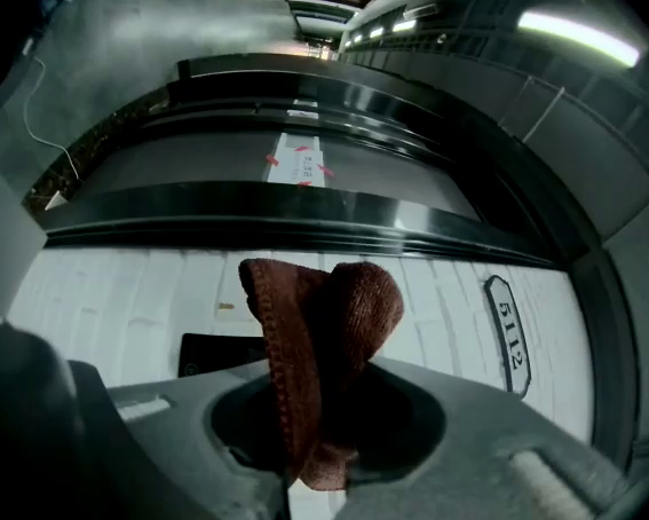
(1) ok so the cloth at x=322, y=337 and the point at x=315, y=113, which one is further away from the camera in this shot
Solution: point at x=315, y=113
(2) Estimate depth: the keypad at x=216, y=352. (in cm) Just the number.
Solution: 13.8
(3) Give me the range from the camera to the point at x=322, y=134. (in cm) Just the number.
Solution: 90.4
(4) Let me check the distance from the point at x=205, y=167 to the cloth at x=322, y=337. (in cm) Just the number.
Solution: 85.7
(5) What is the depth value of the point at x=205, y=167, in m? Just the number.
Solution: 0.614
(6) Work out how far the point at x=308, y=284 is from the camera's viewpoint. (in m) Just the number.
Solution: 0.097
